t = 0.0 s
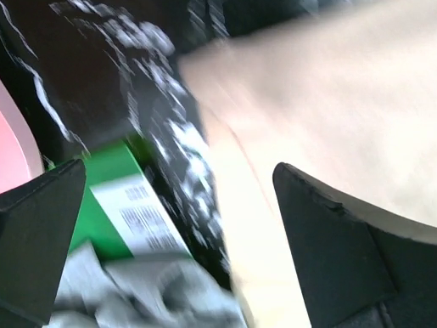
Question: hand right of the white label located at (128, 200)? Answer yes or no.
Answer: Yes

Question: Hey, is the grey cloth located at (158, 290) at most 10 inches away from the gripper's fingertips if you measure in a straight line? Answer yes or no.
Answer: Yes

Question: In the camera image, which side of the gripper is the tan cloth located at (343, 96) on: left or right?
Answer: Right

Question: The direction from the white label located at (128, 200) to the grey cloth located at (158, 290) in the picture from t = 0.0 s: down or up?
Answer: Down

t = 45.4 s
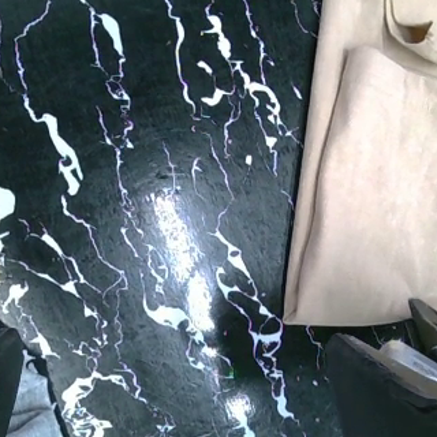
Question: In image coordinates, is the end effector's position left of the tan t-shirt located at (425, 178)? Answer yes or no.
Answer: Yes

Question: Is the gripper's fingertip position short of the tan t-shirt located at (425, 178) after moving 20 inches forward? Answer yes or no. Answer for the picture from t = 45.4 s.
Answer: No

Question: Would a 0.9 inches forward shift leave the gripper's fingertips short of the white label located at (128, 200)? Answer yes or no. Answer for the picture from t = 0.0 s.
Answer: Yes

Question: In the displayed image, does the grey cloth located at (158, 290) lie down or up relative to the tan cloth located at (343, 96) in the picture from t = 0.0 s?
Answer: Down

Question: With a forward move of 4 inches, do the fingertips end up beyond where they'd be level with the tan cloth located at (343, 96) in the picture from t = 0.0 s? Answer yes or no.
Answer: Yes

